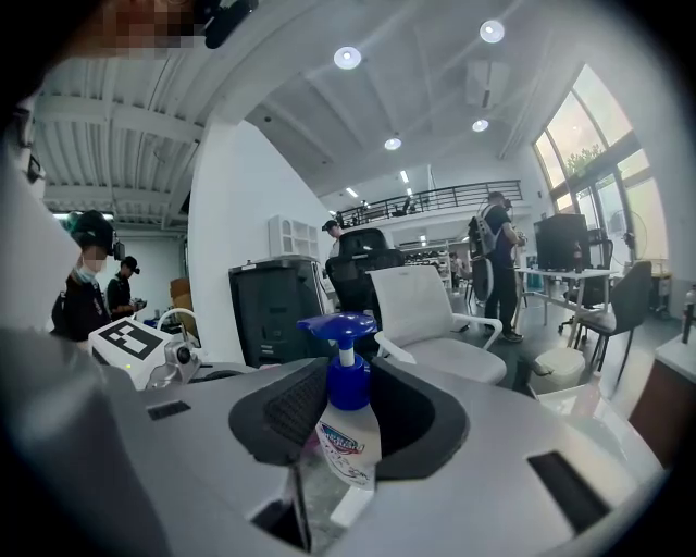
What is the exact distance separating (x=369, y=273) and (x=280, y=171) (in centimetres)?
286.2

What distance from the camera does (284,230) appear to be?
2.37 meters

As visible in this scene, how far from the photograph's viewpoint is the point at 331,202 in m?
6.38

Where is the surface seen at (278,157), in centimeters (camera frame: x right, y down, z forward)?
(-128.6, -224.2, 250.8)

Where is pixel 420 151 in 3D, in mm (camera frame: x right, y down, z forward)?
(2436, -4305, 4523)

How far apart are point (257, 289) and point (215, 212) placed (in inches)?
25.38

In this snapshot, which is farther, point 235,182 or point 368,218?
point 368,218

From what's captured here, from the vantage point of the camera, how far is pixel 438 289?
35.21 inches

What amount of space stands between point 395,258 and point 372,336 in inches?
20.53

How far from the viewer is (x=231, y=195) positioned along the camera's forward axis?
174.5 cm

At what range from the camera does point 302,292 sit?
1.08 metres

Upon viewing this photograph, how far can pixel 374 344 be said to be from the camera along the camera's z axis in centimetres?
104.3

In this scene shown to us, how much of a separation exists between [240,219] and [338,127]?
15.216ft

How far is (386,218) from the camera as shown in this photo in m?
5.65

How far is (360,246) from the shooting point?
0.96 meters

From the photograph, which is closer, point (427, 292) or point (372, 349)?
point (427, 292)

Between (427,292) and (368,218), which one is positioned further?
(368,218)
